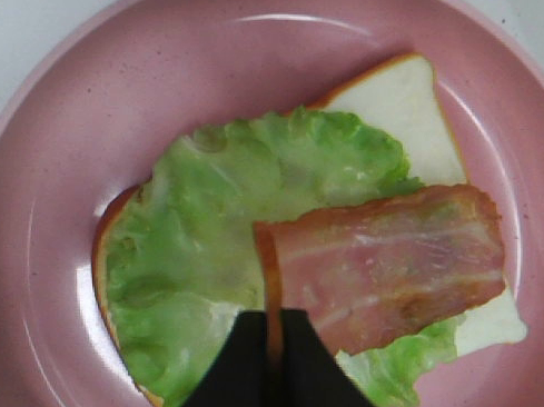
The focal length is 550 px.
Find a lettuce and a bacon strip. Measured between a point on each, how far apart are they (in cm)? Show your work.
Lettuce: pixel (194, 242), depth ≈ 16.5 cm
Bacon strip: pixel (393, 265), depth ≈ 16.2 cm
Difference across the image ≈ 6.0 cm
Depth difference = 16.5 − 16.2 = 0.3 cm
Total distance = √(difference across the image² + depth difference²) = √(6.0² + 0.3²) = 6.0 cm
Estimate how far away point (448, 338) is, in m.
0.185
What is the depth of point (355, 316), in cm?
16.1
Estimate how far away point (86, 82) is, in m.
0.174
